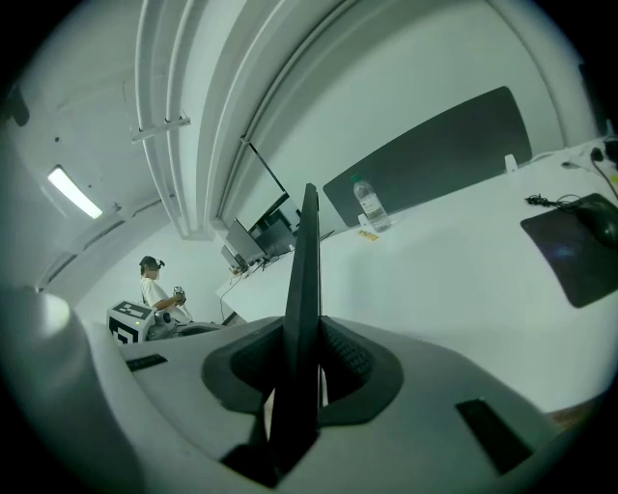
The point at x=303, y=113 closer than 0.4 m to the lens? no
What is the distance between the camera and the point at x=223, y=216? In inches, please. 89.1 in
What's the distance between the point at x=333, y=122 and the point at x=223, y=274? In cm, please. 312.6 cm
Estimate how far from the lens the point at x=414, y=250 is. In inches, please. 12.2 in
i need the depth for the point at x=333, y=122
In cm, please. 65.4 cm
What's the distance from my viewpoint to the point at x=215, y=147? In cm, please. 99.6 cm
